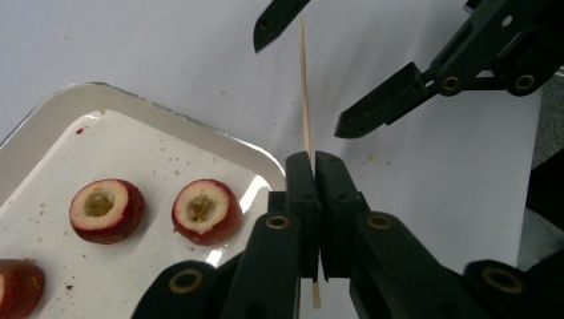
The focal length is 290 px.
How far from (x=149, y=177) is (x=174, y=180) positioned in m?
0.01

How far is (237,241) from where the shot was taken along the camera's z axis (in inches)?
5.72

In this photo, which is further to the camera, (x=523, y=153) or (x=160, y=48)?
(x=160, y=48)

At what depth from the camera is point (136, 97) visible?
15.8cm

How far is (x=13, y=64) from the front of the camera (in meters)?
0.19

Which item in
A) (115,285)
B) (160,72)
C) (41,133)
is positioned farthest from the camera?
(160,72)

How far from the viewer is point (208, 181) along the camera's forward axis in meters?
0.14

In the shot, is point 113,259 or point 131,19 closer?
point 113,259

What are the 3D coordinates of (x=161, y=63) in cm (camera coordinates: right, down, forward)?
(-8.0, -6.4, 19.2)

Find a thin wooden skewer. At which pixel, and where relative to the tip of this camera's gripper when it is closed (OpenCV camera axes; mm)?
(306,100), offset (5, -44, 63)

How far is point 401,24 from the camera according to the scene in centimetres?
20.2

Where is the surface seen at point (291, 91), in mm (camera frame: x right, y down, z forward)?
(6, -43, 183)

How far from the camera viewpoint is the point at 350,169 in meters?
0.16

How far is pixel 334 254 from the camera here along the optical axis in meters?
0.07

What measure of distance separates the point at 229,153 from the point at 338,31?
0.387 ft

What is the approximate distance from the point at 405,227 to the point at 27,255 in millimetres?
176

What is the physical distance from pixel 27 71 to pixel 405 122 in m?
0.24

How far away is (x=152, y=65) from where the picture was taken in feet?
0.63
